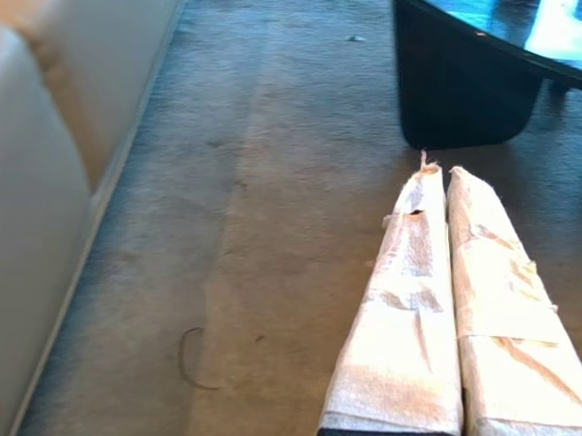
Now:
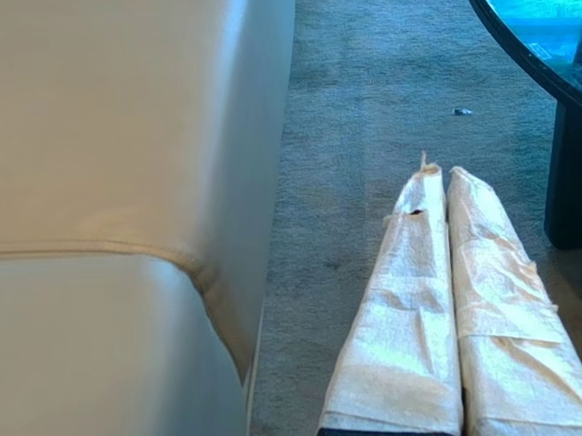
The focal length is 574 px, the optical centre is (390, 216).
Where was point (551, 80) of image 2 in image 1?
out of view
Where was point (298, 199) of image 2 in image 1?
[194, 93]
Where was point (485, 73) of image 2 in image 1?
[384, 11]
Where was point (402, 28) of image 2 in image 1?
out of view
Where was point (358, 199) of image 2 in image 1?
[247, 97]
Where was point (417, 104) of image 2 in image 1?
[318, 29]
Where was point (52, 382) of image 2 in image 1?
out of view
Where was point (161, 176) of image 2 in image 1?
out of view
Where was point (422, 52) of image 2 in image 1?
out of view
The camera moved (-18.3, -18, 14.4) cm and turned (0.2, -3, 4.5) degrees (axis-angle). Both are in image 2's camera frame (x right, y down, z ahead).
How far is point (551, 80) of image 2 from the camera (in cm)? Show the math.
Match in image 1: out of view, so can't triangulate
Depth by eye ≈ 50.1 cm
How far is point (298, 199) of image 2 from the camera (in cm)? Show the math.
Match in image 1: (194, 93)
Lens distortion: small
With the camera's turn undone = (194, 93) rotated by (-0.2, 3, -4.5) degrees = (218, 111)
Disparity in y = 111 - 199 = -88 px
Pixels from centre = 111 - 216 = -105 px
Depth = (focal length × move down - pixels from centre × move ahead) / disparity = (574 × (-18) - (-105) × 14.4) / (-88) = (-10332 - (-1512)) / (-88) = -8820 / (-88) = 100.2 cm
